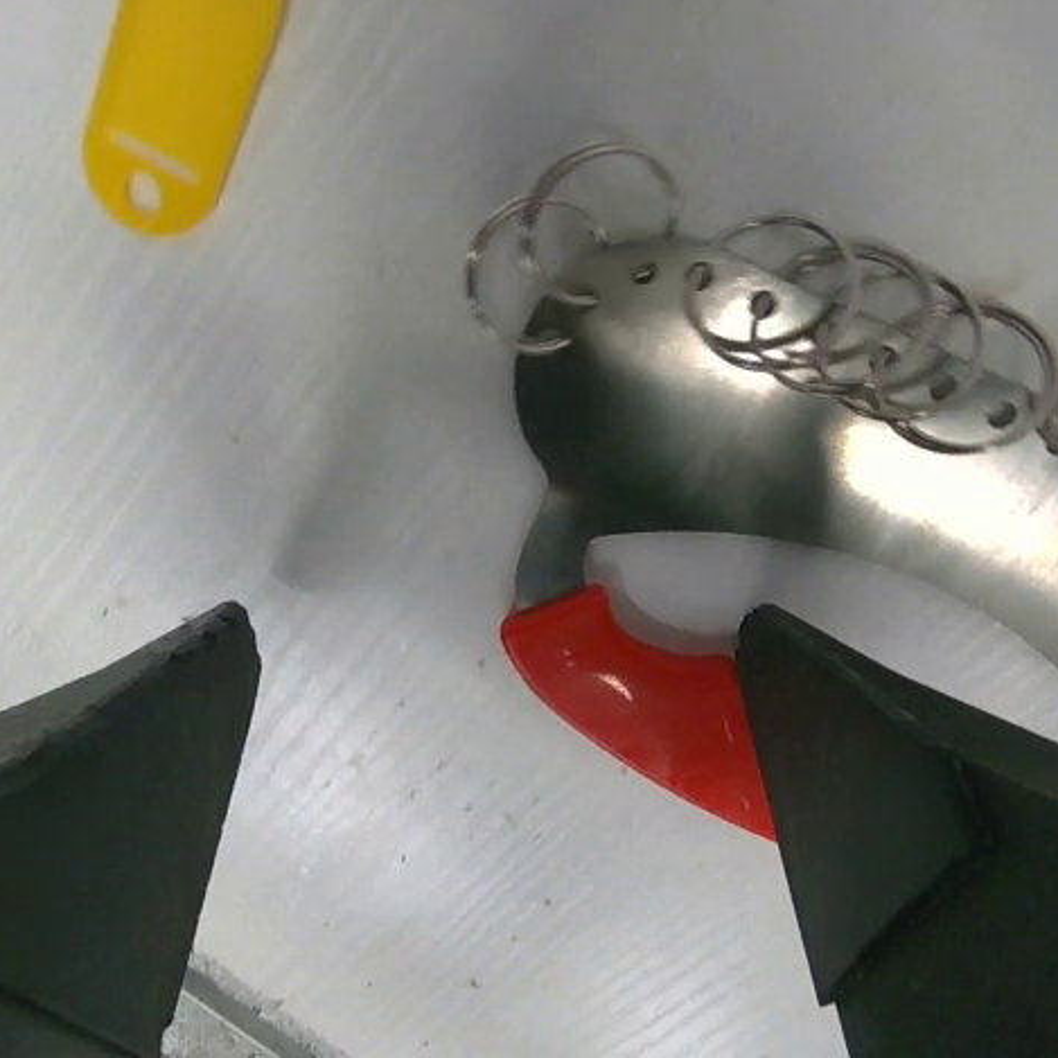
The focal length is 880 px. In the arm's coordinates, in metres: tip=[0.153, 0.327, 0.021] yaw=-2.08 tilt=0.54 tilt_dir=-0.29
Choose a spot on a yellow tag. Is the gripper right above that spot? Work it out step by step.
Yellow tag: pixel (195, 37)
Spot straight below the gripper: (501, 616)
Offset right in the picture ≈ -0.043 m
Offset up in the picture ≈ 0.089 m
Picture right, in the arm's axes = (cos(yaw), sin(yaw)) = (cos(-2.08), sin(-2.08)) = (-0.487, -0.873)
Picture up, in the arm's axes = (-sin(yaw), cos(yaw)) = (0.873, -0.487)
Move = offset right · picture right + offset up · picture up = -0.043 · (-0.487, -0.873) + 0.089 · (0.873, -0.487) = (0.099, -0.006) m
New position = tip + move = (0.153, 0.327) + (0.099, -0.006) = (0.252, 0.321) m
Distance to move = √(0.099² + (-0.006)²) = 0.099 m
Lined up (within 0.02 m)? 0.099 ≥ 0.02, so no
